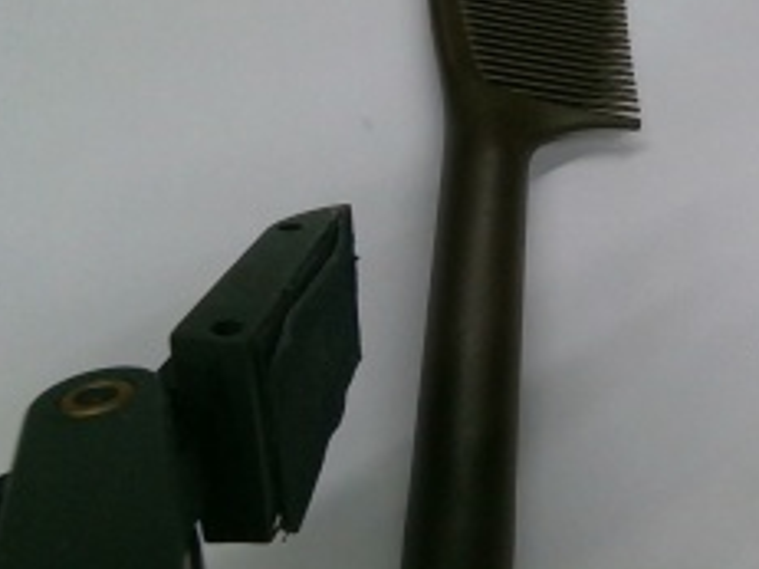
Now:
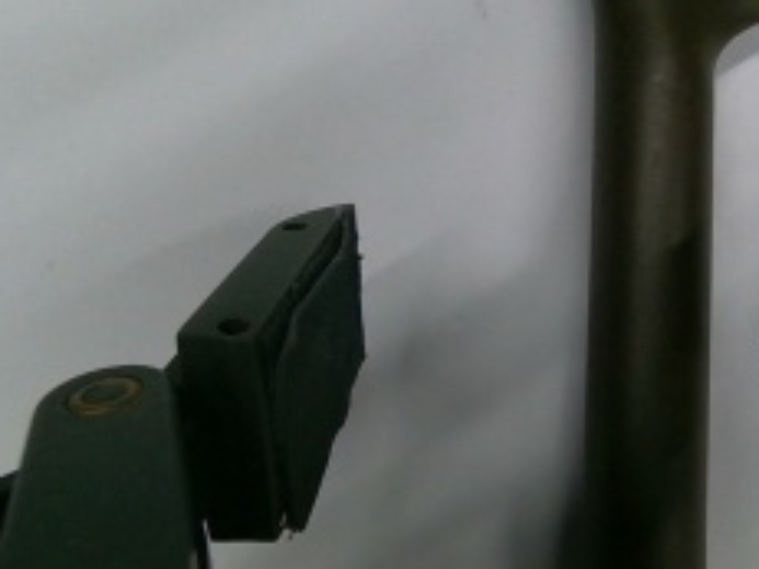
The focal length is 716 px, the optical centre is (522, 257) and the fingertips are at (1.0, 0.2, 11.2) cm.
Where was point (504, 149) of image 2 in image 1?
[375, 222]
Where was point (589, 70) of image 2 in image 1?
[445, 172]
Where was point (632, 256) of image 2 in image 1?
[461, 294]
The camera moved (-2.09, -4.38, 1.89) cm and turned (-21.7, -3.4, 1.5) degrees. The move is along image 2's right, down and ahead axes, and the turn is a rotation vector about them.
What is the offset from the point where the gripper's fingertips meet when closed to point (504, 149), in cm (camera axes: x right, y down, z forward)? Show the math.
Same point in image 1: (375, 222)
Lens distortion: small
With the camera's turn undone = (375, 222) rotated by (21.7, 3.4, -1.5) degrees = (403, -63)
Parallax in y = -63 − 149 = -212 px
Pixels from centre = -63 − 257 = -320 px
Depth = (focal length × move down − pixels from centre × move ahead) / parallax = (716 × (-4.38) − (-320) × 1.89) / (-212) = (-3136.08 − (-604.8)) / (-212) = -2531.28 / (-212) = 11.9 cm
Right of the camera = (x − centre x) × depth / focal length = (504 − 522) × 11.9 / 716 = -0.3 cm
Down from the camera = (y − centre y) × depth / focal length = (149 − 257) × 11.9 / 716 = -1.8 cm
From the fingertips = (right, down, depth) − fingertips = (-0.3, -1.8, 11.9) − (1.0, 0.2, 11.2) = (-1.3, -2.0, 0.7) cm
Between the fingers? maybe
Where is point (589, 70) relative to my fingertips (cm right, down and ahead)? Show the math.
Same point in image 1: (445, 172)
Lens distortion: small
With the camera's turn undone = (445, 172) rotated by (21.7, 3.4, -1.5) degrees = (475, -128)
Parallax in y = -128 − 70 = -198 px
Pixels from centre = -128 − 257 = -385 px
Depth = (focal length × move down − pixels from centre × move ahead) / parallax = (716 × (-4.38) − (-385) × 1.89) / (-198) = (-3136.08 − (-727.65)) / (-198) = -2408.43 / (-198) = 12.2 cm
Right of the camera = (x − centre x) × depth / focal length = (589 − 522) × 12.2 / 716 = 1.1 cm
Down from the camera = (y − centre y) × depth / focal length = (70 − 257) × 12.2 / 716 = -3.2 cm
From the fingertips = (right, down, depth) − fingertips = (1.1, -3.2, 12.2) − (1.0, 0.2, 11.2) = (0.1, -3.4, 1.0) cm
Between the fingers? no
